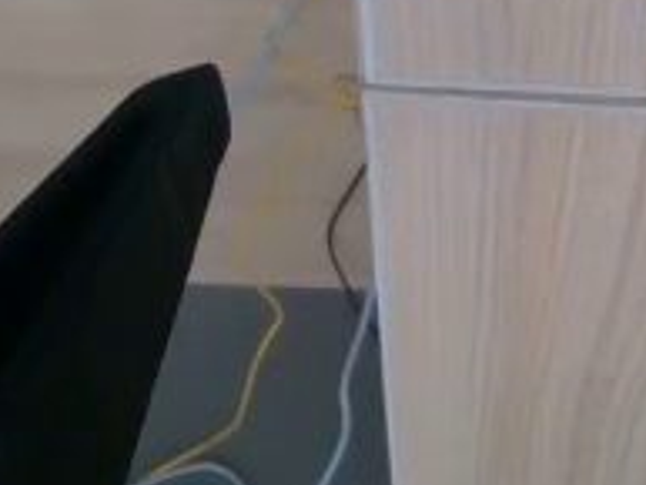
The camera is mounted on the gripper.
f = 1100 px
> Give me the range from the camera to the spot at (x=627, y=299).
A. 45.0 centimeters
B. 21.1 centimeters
A. 45.0 centimeters
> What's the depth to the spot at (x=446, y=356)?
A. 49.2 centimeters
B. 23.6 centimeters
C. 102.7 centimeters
A. 49.2 centimeters
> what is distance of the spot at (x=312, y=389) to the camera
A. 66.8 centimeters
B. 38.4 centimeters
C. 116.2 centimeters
C. 116.2 centimeters
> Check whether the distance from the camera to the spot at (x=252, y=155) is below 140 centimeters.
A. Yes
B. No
A. Yes
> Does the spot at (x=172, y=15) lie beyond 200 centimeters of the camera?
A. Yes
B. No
B. No
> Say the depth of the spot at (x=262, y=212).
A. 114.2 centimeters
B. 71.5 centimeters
A. 114.2 centimeters
